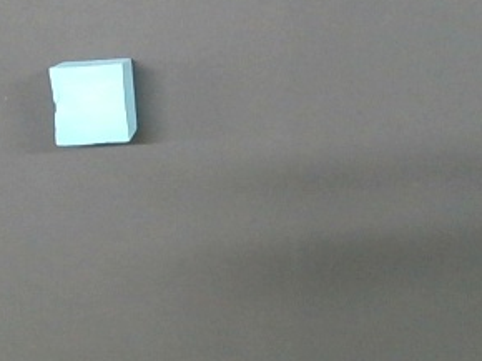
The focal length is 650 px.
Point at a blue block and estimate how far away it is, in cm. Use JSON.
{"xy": [90, 90], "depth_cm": 50.1}
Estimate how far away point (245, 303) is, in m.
0.605
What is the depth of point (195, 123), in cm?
56.6
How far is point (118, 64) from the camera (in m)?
0.498
